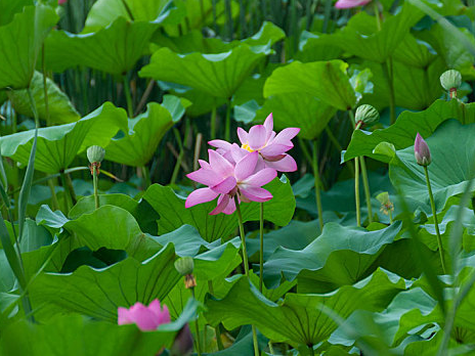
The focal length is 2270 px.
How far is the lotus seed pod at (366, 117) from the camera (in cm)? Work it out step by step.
Edge pixels: (354, 115), (379, 115)
Actual size ≈ 6.9 cm
Size in the image = 379 - 354 = 25 px
Depth = focal length · actual size / size in the image = 2270 · 6.9 / 25 = 626.5 cm
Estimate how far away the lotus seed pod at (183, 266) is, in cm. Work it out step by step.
Edge pixels: (174, 266), (194, 266)
Actual size ≈ 4.9 cm
Size in the image = 194 - 174 = 20 px
Depth = focal length · actual size / size in the image = 2270 · 4.9 / 20 = 556.1 cm
